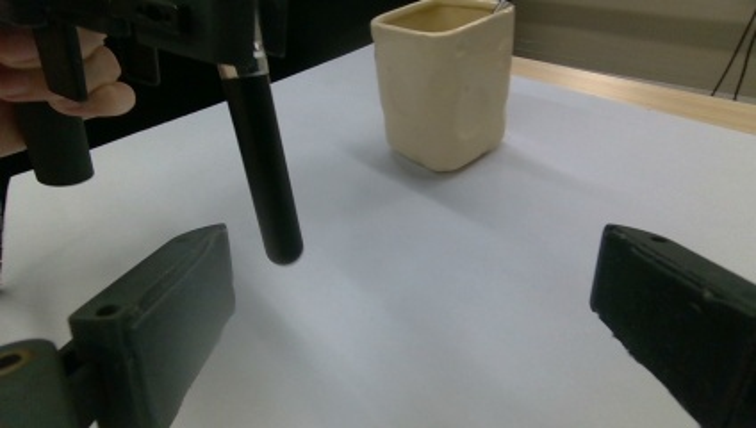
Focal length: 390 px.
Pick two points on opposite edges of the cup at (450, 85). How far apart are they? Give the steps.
Physical size ~ 9.5 cm
Edges: (378, 85), (507, 85)
Size in the image = 507 - 378 = 129 px
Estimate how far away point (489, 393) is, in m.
0.18
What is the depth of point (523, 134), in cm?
33.9
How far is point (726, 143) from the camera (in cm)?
28.9
